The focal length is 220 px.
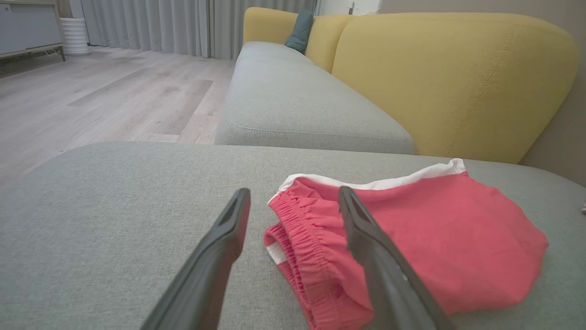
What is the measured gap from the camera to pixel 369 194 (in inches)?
9.08

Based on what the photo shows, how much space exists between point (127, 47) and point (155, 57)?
0.72 m

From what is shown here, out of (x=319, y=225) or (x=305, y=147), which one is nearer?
(x=319, y=225)

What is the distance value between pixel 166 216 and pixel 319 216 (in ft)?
0.51

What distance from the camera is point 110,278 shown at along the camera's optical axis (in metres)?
0.17

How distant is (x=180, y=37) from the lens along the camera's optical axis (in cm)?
304.0

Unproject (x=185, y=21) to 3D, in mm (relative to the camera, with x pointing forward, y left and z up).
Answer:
(2945, 1455, 2077)

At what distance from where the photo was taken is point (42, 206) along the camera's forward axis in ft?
0.71

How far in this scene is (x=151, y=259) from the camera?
0.599 ft

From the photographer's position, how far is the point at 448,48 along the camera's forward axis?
23.50 inches

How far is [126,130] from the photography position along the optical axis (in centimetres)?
111.4

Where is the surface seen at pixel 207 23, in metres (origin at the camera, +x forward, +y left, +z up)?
(2.971, 1.156, 2.061)

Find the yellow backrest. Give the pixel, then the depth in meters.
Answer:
[453, 78], 0.576 meters

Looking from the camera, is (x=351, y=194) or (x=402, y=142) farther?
(x=402, y=142)

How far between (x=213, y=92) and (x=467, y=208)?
6.404ft

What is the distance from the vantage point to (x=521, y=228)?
22.7 cm

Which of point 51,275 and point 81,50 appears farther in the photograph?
point 81,50

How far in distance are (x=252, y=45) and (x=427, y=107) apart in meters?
1.83
